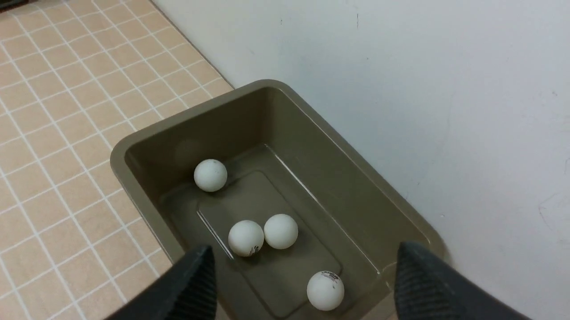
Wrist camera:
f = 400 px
**Question:** Say the depth of pixel <409, 218>.
**Answer:** 424 mm

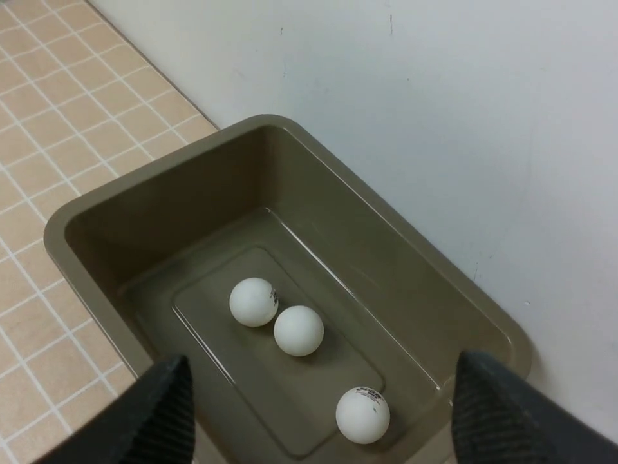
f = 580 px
**Question:** Say the depth of pixel <497, 83>.
**Answer:** 348 mm

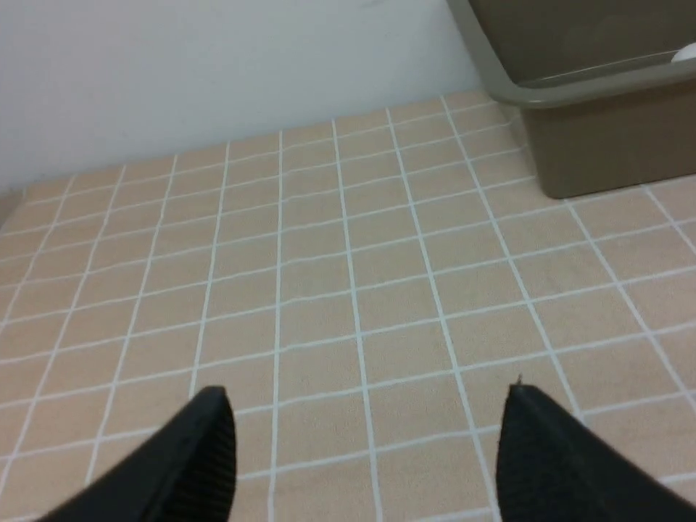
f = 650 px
**Question:** Say the depth of pixel <70, 234>.
**Answer:** 519 mm

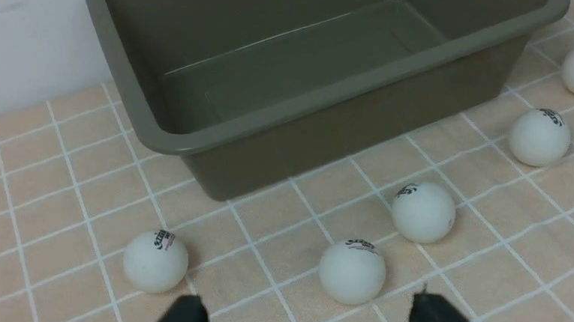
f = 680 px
**Question:** Say the depth of pixel <218, 70>.
**Answer:** 595 mm

